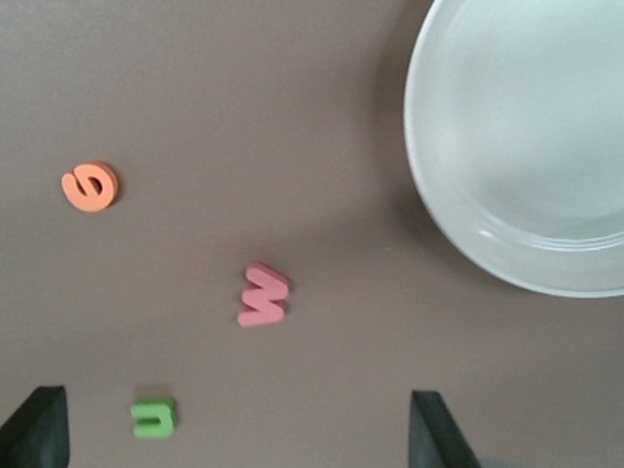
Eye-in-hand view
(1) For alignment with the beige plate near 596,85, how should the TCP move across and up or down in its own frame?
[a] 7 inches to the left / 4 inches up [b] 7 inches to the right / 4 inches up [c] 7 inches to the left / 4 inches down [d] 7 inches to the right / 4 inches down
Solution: b
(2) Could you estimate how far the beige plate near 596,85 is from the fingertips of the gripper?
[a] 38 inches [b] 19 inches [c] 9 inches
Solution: c
